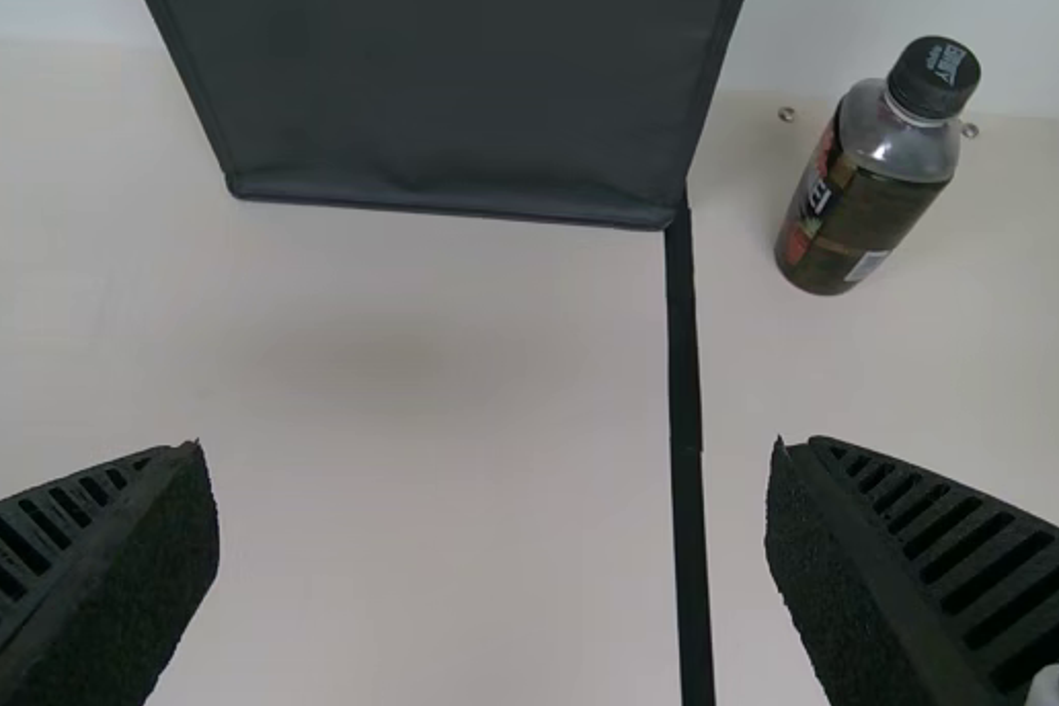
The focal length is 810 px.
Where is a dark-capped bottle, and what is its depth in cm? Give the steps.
Pixel: (873, 177)
Edges: (818, 294), (946, 39)
Apparent span = sqrt((946 - 818)^2 + (294 - 39)^2) = 285 px
Physical span: about 16.5 cm
Distance = focal length * physical span / apparent span = 810 * 16.5 / 285 = 46.9 cm
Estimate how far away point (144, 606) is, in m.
0.093
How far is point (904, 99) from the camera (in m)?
0.408
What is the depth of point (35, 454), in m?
0.446
